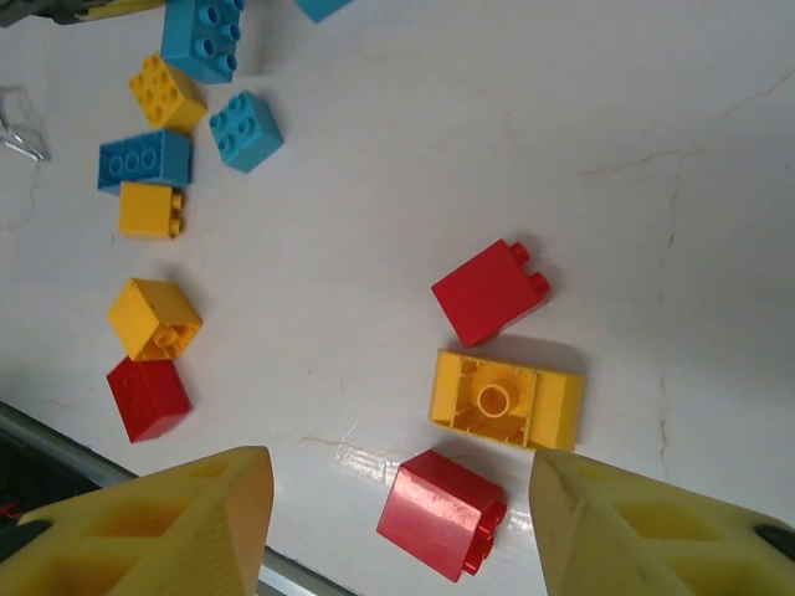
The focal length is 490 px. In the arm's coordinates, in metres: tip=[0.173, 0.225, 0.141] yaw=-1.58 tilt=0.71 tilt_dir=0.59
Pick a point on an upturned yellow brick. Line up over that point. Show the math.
Upturned yellow brick: pixel (506, 397)
Where the gripper would land: (523, 409)
Error right in the image ≈ -0.006 m
Error up in the image ≈ 0.005 m
Image right, in the arm's axes = (cos(yaw), sin(yaw)) = (cos(-1.58), sin(-1.58)) = (-0.009, -1.000)
Image up, in the arm's axes = (-sin(yaw), cos(yaw)) = (1.000, -0.009)
Move = error right · image right + error up · image up = -0.006 · (-0.009, -1.000) + 0.005 · (1.000, -0.009) = (0.005, 0.006) m
Goal = tip + move = (0.173, 0.225) + (0.005, 0.006) = (0.178, 0.231) m
Length of the move = √(0.005² + 0.006²) = 0.008 m
Lined up to begin with (within 0.02 m)? 0.008 < 0.02, so yes
